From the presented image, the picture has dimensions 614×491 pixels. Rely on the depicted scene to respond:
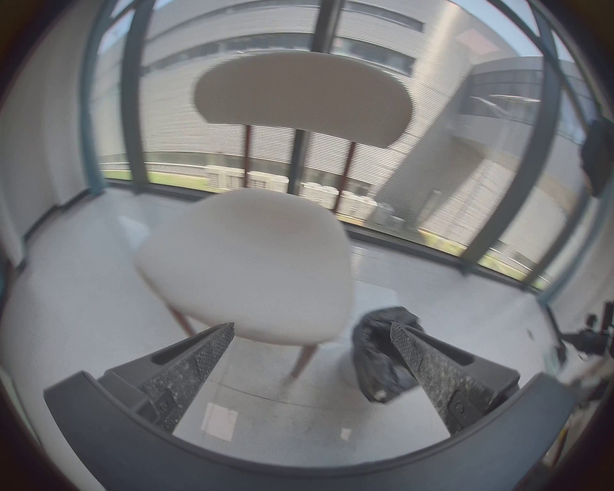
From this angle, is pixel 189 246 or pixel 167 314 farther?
pixel 167 314

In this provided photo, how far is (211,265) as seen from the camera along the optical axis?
0.768ft

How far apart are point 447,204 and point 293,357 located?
126.3cm

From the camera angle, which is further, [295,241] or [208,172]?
[208,172]

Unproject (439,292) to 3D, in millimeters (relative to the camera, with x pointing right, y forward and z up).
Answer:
(845, 860, -297)

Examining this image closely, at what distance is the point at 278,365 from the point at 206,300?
0.448m

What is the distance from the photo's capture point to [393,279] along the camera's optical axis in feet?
2.893

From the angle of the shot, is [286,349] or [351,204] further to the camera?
[351,204]

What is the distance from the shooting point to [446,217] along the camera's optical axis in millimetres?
949

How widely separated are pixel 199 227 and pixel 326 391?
61.4 cm

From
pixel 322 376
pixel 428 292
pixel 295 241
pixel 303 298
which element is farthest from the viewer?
pixel 428 292

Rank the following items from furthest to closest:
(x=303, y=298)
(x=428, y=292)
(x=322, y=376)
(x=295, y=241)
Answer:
(x=428, y=292), (x=322, y=376), (x=295, y=241), (x=303, y=298)

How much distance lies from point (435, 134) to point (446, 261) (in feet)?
3.083

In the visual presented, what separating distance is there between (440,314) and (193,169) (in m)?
1.904

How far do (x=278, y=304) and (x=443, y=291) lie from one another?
3.825 ft

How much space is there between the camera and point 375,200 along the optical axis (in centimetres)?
98.3

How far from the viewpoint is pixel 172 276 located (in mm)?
204

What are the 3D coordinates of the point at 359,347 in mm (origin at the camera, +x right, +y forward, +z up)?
(131, 361, -252)

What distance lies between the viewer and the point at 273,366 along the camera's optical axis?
0.482 metres

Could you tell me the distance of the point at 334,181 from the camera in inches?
38.03

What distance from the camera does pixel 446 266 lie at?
1.071 meters

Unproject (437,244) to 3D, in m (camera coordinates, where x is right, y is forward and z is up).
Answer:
(1.029, 1.093, 0.009)

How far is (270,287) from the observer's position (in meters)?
0.226
